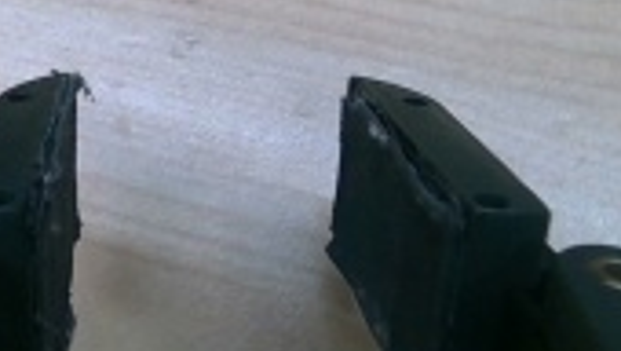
In camera coordinates, the spot at (x=20, y=246) has a depth of seven centimetres.
Looking at the spot at (x=1, y=144) and the spot at (x=487, y=89), the one further back is the spot at (x=487, y=89).
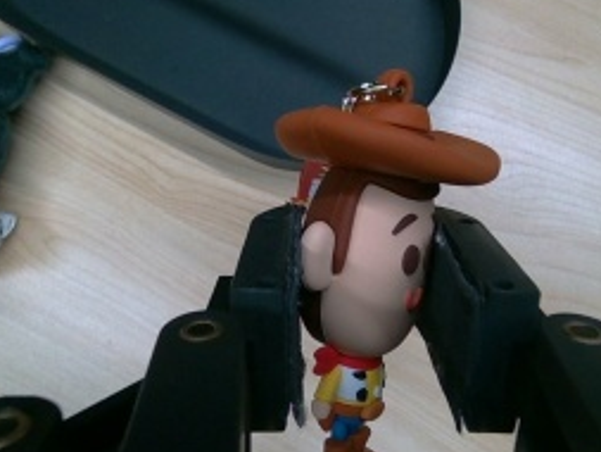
In camera coordinates, the spot at (x=350, y=298) has a depth of nine centimetres.
Looking at the spot at (x=329, y=53) and the small cowboy figure keychain at (x=369, y=267), the one further back is the spot at (x=329, y=53).
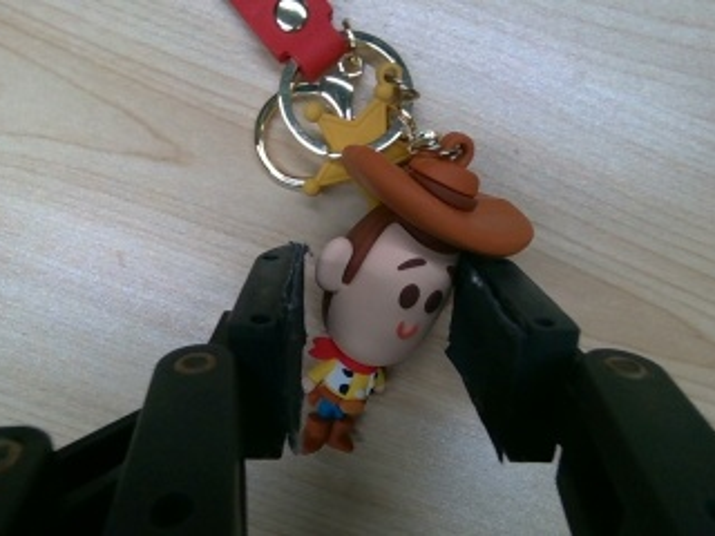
In camera coordinates, the spot at (x=651, y=150) has a depth of twelve centimetres.
